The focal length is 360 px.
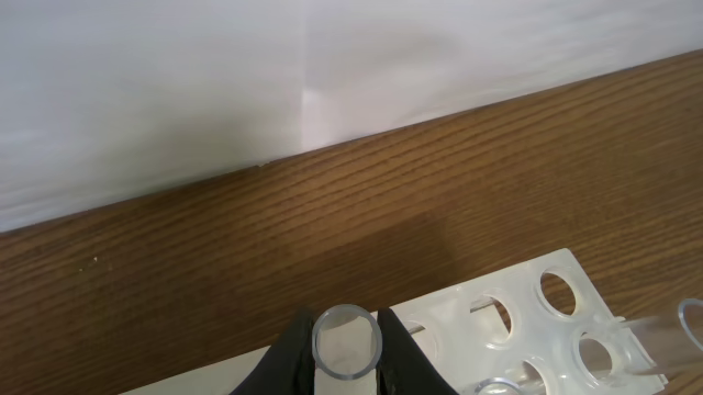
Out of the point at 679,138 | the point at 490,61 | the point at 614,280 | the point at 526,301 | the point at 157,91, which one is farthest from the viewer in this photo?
the point at 679,138

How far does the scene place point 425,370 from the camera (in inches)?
2.53

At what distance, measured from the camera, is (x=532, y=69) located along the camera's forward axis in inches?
11.83

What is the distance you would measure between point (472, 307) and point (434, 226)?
121 millimetres

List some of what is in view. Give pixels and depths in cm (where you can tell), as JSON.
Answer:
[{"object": "clear test tube", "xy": [348, 342]}, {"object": "white wall", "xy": [221, 88], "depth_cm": 19.7}]

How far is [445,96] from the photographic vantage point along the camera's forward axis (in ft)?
0.926

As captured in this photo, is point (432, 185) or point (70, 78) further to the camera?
point (432, 185)

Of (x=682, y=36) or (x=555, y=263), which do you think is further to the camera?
(x=682, y=36)

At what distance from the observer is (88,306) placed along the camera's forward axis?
0.203 metres

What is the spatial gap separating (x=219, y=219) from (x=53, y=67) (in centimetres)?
11.8

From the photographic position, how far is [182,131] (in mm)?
211

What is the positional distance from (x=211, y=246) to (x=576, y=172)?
0.931 ft

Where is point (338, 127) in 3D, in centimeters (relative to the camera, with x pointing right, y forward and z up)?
(-0.4, 26.3, 5.2)

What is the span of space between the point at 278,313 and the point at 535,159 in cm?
23.4

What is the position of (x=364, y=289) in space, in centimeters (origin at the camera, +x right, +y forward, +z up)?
(1.3, 22.1, -5.6)

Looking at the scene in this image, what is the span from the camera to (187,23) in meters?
0.162

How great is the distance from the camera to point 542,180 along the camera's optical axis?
280 mm

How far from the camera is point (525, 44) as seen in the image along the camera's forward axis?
10.57 inches
